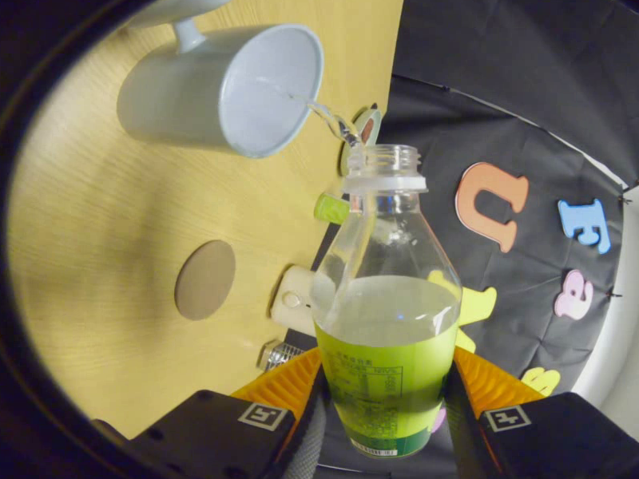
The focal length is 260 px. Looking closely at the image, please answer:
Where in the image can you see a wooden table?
(97,214)

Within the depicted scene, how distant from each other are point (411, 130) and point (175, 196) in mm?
800

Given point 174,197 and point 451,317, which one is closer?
point 451,317

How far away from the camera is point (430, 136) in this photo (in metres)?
0.74

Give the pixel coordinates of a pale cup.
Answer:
(224,91)

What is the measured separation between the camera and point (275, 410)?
0.07 meters

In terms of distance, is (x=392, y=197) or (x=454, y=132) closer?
(x=392, y=197)

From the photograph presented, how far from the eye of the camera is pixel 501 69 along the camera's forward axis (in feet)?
1.69

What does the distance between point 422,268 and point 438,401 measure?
0.09 metres

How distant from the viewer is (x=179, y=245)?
8.32 inches

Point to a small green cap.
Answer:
(331,208)

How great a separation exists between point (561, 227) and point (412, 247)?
1028 millimetres

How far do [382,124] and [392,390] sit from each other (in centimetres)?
88.2

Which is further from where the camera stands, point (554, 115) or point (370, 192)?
point (554, 115)

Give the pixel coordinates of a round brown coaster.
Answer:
[204, 279]

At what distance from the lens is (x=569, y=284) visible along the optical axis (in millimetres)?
616

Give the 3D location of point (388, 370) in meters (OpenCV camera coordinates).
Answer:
(0.022, 0.057, 0.082)

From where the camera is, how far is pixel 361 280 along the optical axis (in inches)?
3.48

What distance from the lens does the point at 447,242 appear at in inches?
28.13

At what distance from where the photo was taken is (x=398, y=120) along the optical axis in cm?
76.6

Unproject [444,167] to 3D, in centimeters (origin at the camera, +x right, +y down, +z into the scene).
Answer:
(39.0, -27.5, 73.1)
